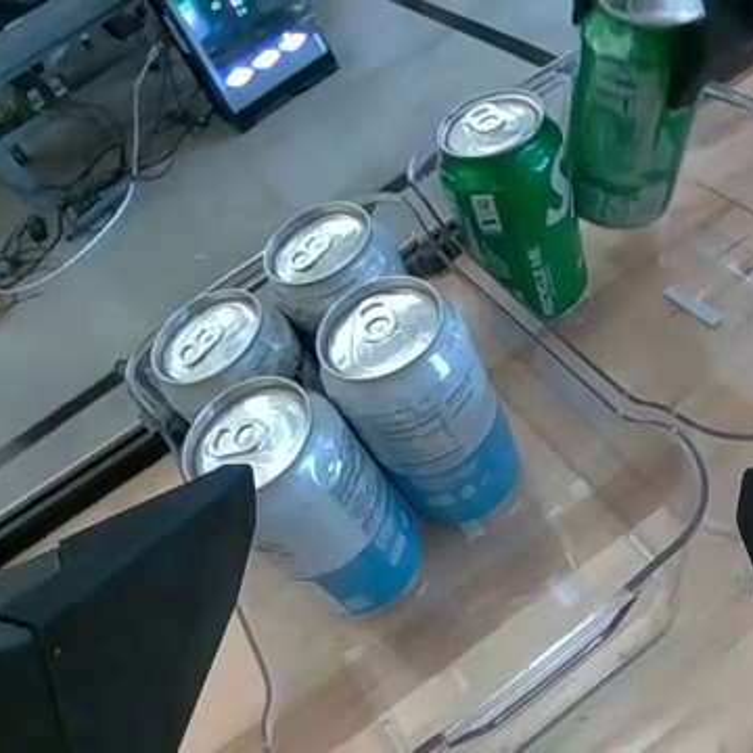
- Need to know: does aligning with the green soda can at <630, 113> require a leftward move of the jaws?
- Nope
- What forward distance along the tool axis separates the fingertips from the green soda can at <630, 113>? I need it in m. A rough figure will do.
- 0.26 m
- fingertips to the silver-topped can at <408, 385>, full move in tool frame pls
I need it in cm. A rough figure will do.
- 2 cm to the left, 4 cm down, 15 cm forward
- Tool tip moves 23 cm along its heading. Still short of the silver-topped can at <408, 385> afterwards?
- Nope
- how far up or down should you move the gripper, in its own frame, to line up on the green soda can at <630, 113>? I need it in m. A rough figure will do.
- 0.07 m up
